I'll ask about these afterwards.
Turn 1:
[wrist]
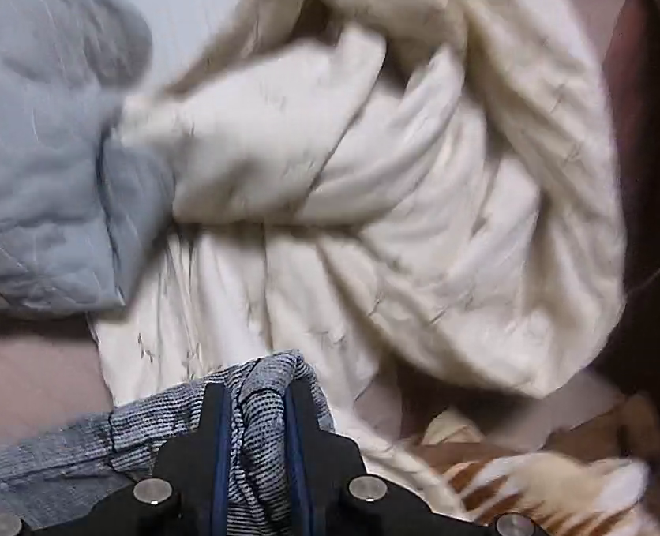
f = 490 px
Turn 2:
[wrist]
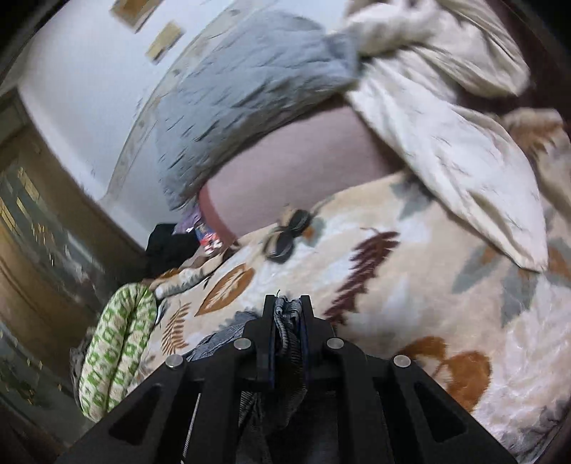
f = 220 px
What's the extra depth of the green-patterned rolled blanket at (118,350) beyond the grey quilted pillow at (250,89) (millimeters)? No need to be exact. 101 mm
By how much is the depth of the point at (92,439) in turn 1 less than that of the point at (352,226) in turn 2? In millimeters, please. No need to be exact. 181 mm
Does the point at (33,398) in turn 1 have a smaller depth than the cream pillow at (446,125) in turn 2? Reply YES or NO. NO
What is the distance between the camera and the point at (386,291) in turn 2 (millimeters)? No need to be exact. 209 mm
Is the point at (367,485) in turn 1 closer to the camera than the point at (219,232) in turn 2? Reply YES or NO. YES
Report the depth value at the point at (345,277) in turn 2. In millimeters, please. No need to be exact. 262 mm
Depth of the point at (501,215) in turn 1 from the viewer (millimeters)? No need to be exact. 329 mm
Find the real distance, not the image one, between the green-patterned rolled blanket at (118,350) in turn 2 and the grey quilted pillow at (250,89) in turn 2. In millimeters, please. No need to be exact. 730 mm
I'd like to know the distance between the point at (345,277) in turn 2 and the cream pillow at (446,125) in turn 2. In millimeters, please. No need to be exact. 251 mm
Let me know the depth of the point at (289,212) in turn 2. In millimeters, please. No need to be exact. 393 mm
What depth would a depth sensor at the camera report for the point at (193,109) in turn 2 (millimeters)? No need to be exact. 447 mm
